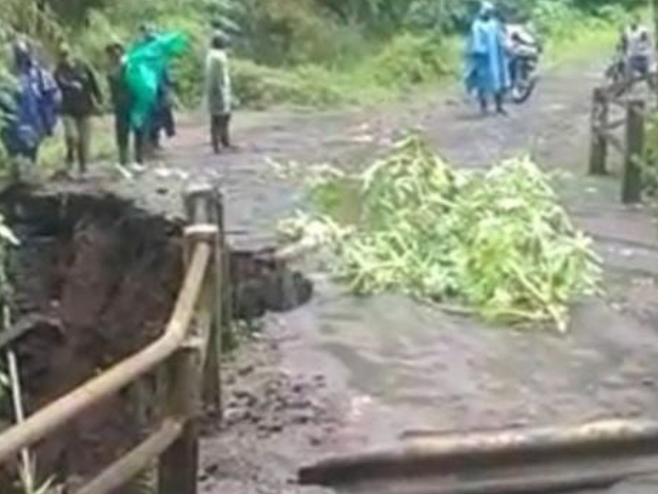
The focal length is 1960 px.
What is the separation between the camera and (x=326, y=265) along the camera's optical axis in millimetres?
10750

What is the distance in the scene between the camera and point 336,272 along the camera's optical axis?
10.5 m

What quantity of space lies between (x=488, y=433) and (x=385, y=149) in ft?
34.8

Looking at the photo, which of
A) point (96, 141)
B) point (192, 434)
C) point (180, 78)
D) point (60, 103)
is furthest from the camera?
point (180, 78)

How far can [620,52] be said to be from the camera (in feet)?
71.6

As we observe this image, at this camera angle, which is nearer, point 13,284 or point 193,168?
point 13,284

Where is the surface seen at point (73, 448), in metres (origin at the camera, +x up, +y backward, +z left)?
(-0.99, -9.62, 1.26)

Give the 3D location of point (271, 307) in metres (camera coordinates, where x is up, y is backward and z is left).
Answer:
(-0.30, -9.86, 0.29)

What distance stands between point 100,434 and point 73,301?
2964 millimetres

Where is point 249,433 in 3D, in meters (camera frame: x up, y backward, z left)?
(-0.70, -7.32, 0.30)

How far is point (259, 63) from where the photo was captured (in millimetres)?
24865

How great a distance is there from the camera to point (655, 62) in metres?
19.4

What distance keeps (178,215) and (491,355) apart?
466 centimetres

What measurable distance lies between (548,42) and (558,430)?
23.6 metres

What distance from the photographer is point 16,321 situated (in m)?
11.6

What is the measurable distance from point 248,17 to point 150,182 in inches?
435

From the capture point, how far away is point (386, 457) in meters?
6.55

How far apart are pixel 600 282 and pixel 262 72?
44.8 ft

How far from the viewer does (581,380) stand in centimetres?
816

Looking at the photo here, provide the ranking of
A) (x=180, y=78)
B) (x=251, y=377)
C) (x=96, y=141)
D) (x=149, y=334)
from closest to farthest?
(x=251, y=377) → (x=149, y=334) → (x=96, y=141) → (x=180, y=78)

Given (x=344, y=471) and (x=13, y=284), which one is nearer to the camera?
(x=344, y=471)

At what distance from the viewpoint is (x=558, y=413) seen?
24.7 feet

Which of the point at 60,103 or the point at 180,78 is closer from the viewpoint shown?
the point at 60,103
